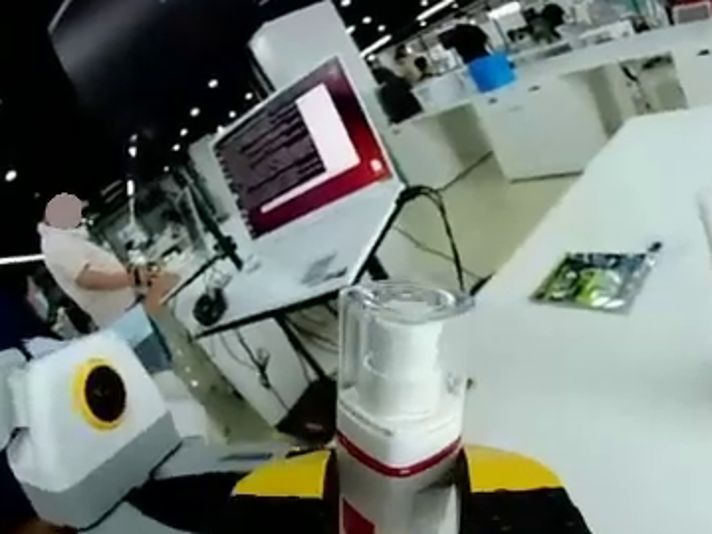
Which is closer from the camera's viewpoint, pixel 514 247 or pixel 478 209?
pixel 514 247

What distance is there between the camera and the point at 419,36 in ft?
16.432

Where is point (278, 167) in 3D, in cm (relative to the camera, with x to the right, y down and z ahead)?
(-14.1, -17.8, 73.6)

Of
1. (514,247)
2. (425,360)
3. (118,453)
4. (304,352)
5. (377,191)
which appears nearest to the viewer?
(425,360)

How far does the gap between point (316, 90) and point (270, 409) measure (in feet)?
5.462

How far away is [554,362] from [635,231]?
27.6 centimetres

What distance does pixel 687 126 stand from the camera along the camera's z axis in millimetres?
707

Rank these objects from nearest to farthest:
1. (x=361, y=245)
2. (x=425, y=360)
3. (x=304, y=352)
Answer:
(x=425, y=360) < (x=361, y=245) < (x=304, y=352)

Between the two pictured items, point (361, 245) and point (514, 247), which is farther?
point (514, 247)

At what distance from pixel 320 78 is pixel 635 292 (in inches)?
22.09

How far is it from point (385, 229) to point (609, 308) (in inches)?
12.33

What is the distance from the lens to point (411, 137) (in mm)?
3740

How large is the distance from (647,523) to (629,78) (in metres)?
4.259

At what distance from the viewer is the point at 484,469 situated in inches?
3.51

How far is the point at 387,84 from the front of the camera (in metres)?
3.704

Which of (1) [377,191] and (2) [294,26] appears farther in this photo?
(2) [294,26]

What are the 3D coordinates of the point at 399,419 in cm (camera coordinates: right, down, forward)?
(1.0, 3.5, 9.2)

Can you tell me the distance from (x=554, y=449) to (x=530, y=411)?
2.34 inches

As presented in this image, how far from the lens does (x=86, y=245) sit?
5.881 feet

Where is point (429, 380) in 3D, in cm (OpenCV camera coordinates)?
(1.6, 2.5, 9.1)

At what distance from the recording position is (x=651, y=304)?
1.296 feet

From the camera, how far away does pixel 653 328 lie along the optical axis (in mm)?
365

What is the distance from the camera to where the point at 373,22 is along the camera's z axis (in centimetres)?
488.6
